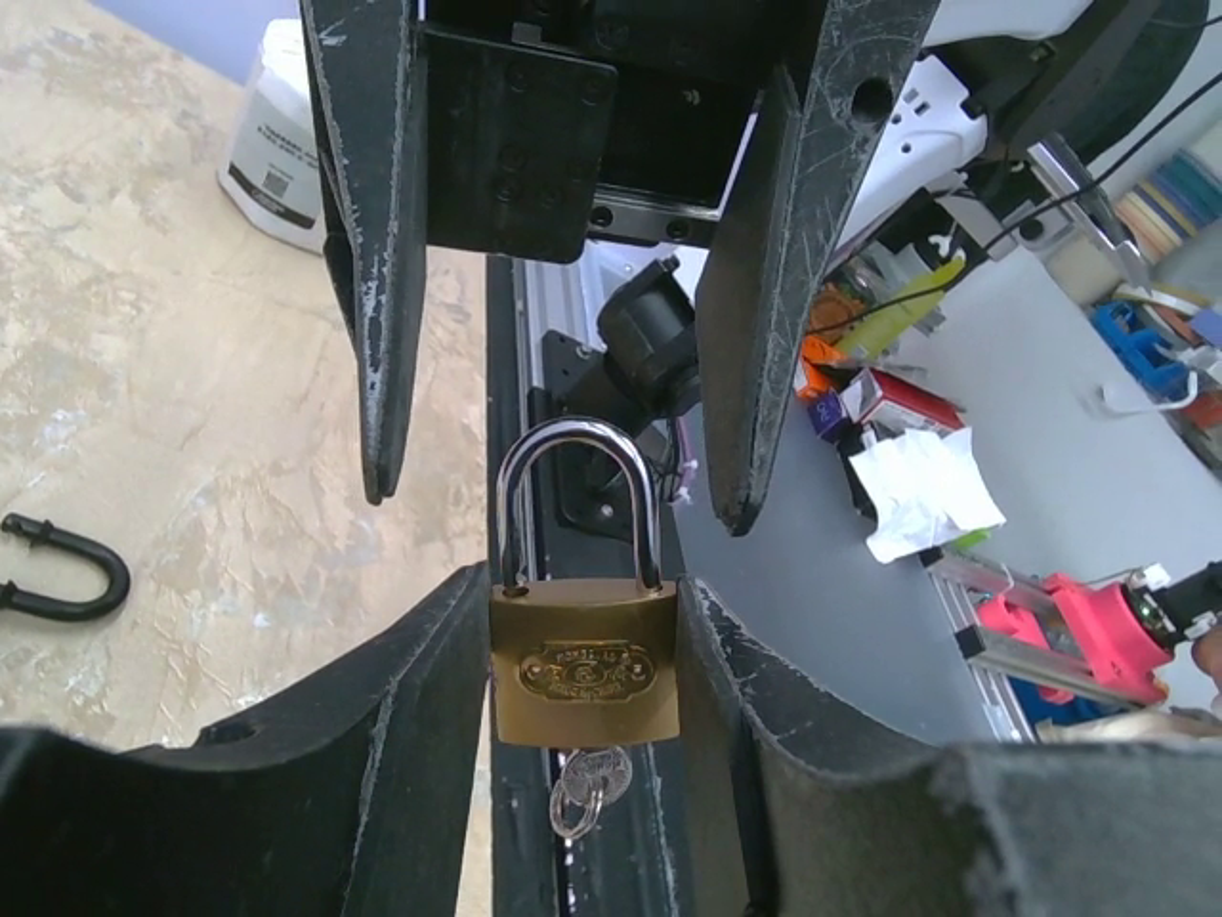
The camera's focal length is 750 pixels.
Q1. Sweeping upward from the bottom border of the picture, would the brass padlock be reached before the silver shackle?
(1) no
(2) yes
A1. (2) yes

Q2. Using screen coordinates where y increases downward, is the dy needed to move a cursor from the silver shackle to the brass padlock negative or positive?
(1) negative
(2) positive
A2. (2) positive

